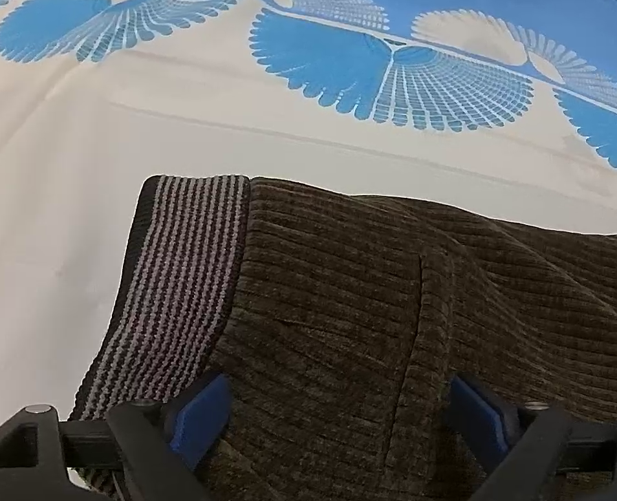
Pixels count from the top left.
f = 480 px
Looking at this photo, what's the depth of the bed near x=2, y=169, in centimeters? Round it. Around 26 centimeters.
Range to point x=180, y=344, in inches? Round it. Around 6 inches.
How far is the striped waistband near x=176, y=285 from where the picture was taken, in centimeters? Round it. Looks like 16 centimeters.
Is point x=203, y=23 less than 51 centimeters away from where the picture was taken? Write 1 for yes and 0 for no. 1
